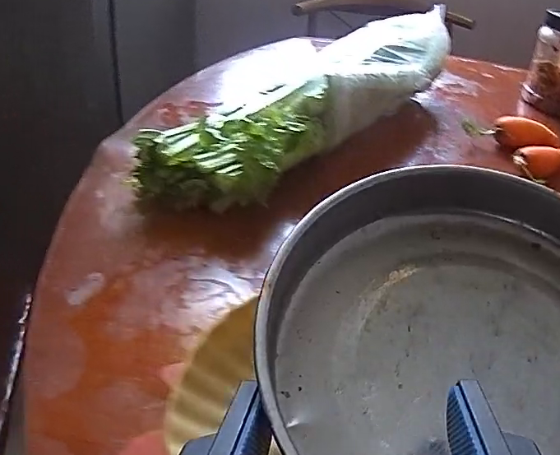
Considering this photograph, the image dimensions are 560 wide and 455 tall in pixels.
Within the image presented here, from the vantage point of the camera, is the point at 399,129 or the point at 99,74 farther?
the point at 99,74

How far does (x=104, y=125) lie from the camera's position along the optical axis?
3.009 feet

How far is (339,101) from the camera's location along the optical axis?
41.9cm

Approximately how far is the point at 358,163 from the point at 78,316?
0.917ft

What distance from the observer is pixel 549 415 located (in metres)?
0.13

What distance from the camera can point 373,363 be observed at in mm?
138

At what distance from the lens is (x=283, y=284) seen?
0.14 metres

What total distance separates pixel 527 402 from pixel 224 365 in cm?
14.6

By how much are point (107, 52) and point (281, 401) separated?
0.89m

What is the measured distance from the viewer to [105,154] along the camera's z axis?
45.8cm

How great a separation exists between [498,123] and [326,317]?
0.44 meters

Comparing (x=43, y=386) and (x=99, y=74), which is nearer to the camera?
(x=43, y=386)

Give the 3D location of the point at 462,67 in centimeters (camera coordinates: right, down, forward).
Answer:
(27.7, -25.5, 72.6)

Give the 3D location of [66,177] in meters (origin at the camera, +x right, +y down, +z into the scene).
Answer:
(-0.453, -0.109, 0.994)

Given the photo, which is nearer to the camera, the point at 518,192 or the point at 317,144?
the point at 518,192

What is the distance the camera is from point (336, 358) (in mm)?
138

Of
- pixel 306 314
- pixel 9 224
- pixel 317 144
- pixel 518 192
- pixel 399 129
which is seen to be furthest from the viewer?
pixel 9 224

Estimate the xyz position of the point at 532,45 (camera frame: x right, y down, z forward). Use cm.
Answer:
(74.7, -57.4, 133.5)

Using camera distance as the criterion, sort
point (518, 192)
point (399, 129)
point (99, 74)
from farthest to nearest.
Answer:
point (99, 74), point (399, 129), point (518, 192)

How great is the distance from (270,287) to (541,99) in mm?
626

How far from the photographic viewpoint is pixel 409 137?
1.670ft

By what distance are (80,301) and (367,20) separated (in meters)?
1.25

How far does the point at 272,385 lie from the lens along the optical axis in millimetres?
115
